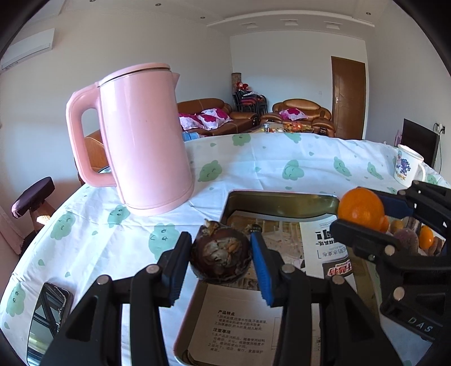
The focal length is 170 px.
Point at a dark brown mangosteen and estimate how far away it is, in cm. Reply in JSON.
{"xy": [220, 260], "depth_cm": 9.7}
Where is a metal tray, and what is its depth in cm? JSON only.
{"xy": [279, 198], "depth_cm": 21.2}
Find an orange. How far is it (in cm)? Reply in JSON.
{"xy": [361, 208], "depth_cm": 8.3}
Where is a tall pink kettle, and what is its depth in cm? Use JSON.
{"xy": [141, 138], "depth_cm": 21.2}
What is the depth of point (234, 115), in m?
3.25
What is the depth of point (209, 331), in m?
0.11
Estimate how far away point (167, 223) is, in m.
0.24
